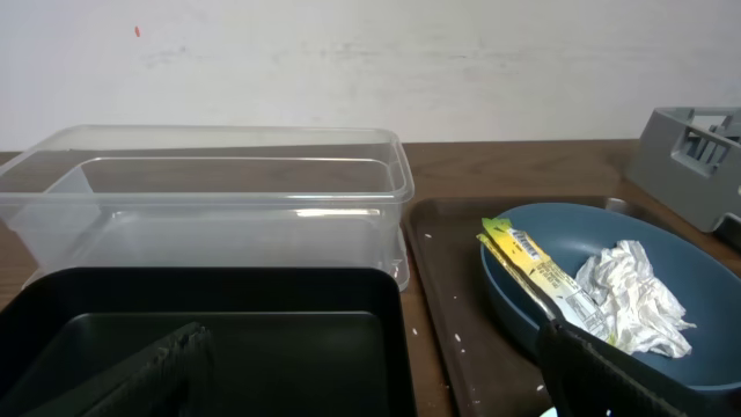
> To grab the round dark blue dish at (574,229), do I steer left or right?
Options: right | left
right
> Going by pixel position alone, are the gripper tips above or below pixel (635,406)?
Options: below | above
above
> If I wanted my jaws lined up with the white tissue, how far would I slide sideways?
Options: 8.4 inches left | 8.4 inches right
8.4 inches right
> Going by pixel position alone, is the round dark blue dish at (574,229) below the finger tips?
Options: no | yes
no
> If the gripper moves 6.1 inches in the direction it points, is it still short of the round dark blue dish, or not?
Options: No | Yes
Yes
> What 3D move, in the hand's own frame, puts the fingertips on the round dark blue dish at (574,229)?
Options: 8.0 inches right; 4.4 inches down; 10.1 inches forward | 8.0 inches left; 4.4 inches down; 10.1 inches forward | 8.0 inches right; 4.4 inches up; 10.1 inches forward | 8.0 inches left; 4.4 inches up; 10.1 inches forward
8.0 inches right; 4.4 inches down; 10.1 inches forward
